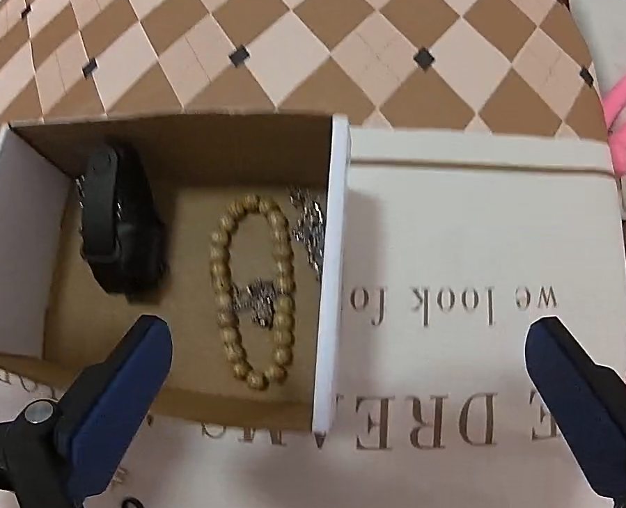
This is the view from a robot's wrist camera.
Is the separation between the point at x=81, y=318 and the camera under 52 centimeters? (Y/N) Y
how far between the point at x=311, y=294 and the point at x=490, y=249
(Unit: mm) 97 millimeters
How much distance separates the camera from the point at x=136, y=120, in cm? 17.3 centimeters
